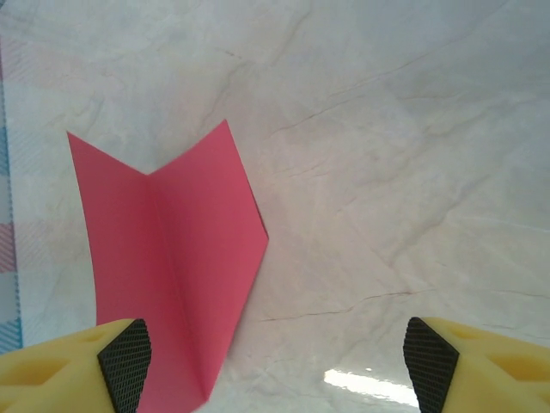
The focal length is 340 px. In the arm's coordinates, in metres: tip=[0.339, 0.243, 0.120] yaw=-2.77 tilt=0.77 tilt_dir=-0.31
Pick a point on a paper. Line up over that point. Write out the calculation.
Paper: pixel (178, 237)
Spot straight below the gripper: (399, 270)
Error right in the image ~ -0.176 m
Error up in the image ~ 0.011 m
Image right, in the arm's axes = (cos(yaw), sin(yaw)) = (cos(-2.77), sin(-2.77)) = (-0.932, -0.363)
Image up, in the arm's axes = (-sin(yaw), cos(yaw)) = (0.363, -0.932)
Move = error right * image right + error up * image up = -0.176 * (-0.932, -0.363) + 0.011 * (0.363, -0.932) = (0.168, 0.054) m
Target = tip + move = (0.339, 0.243) + (0.168, 0.054) = (0.507, 0.297) m
Length of the move = sqrt(0.168**2 + 0.054**2) = 0.176 m
Already lined up (within 0.02 m)? 0.176 >= 0.02, so no
